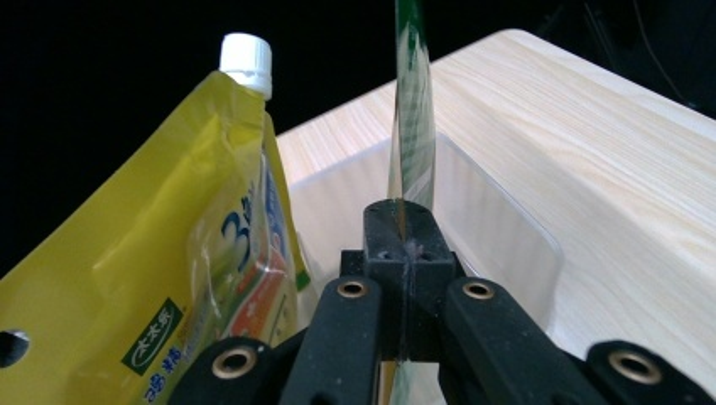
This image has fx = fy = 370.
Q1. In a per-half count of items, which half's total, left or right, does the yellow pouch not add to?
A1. right

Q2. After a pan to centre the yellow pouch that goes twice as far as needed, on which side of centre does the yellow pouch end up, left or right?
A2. right

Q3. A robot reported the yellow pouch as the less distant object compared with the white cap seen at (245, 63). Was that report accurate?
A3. yes

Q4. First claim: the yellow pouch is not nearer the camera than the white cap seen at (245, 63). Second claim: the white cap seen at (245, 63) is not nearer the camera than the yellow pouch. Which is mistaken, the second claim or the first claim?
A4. the first claim

